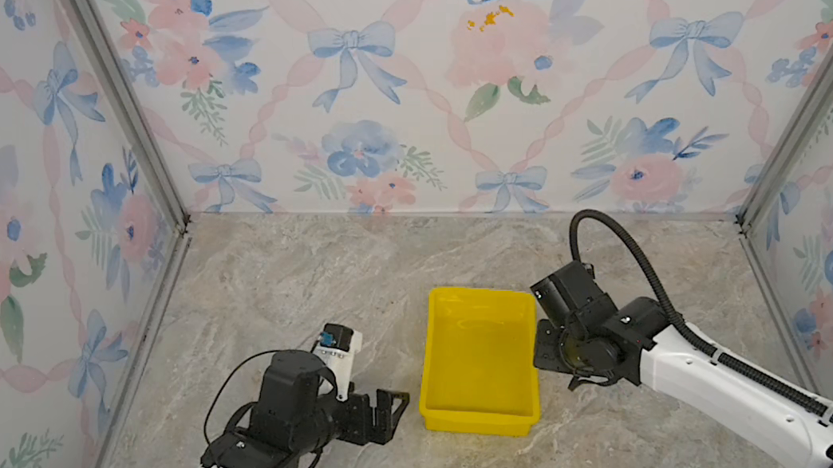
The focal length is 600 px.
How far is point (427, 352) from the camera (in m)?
0.946
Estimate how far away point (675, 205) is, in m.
1.248
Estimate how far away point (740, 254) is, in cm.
116.6
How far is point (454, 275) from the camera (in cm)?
113.6
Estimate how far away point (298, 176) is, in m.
1.185
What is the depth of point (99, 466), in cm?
94.8
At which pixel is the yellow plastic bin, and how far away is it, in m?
(479, 379), 0.994 m
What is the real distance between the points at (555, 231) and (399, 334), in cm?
39.6
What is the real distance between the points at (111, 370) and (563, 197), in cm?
90.9
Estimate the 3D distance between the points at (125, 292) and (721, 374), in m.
0.976
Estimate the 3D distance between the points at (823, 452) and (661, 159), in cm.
80.4
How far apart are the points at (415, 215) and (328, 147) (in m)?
0.225
